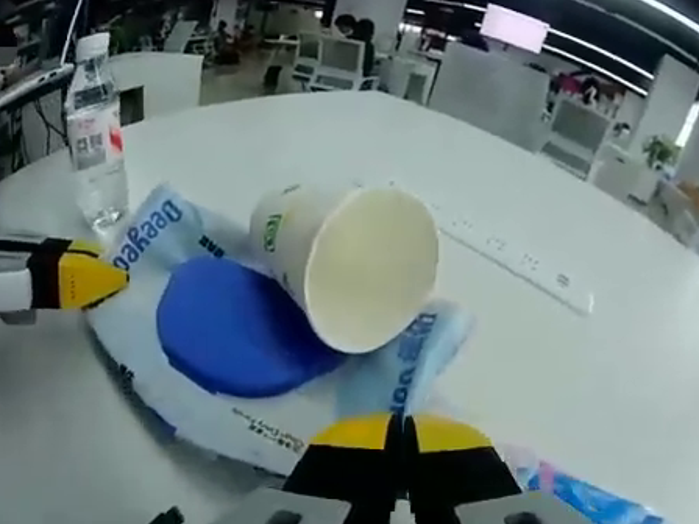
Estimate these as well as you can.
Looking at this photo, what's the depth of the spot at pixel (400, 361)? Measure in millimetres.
140 mm

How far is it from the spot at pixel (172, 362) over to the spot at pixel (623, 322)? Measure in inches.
16 in

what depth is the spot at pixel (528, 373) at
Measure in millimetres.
204 mm

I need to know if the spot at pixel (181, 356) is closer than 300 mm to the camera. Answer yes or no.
Yes

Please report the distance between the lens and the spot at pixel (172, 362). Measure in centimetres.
15 cm

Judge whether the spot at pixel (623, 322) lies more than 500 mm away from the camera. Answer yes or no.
No

